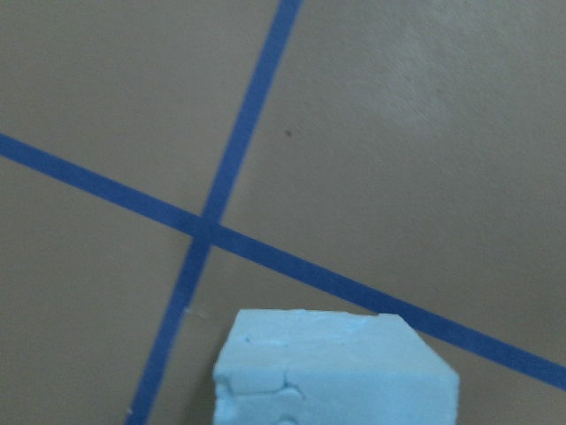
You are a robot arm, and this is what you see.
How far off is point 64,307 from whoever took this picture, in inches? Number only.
7.7
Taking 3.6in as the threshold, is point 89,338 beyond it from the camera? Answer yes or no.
yes
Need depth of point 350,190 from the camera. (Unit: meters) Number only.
0.192
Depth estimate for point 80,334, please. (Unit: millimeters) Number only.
194
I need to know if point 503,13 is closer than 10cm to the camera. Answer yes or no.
no
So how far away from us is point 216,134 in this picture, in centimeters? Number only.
19.5
